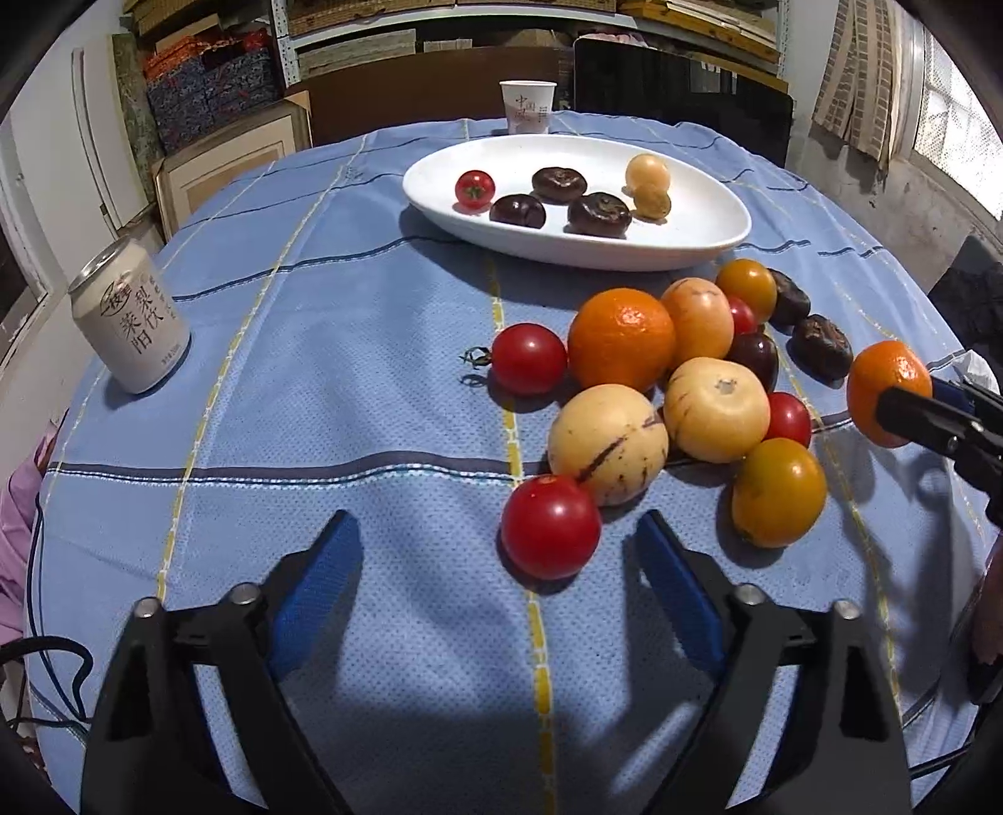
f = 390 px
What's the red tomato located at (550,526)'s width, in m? 0.029
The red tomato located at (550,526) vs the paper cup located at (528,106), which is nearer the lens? red tomato
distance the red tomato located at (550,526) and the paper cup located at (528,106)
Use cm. 49.4
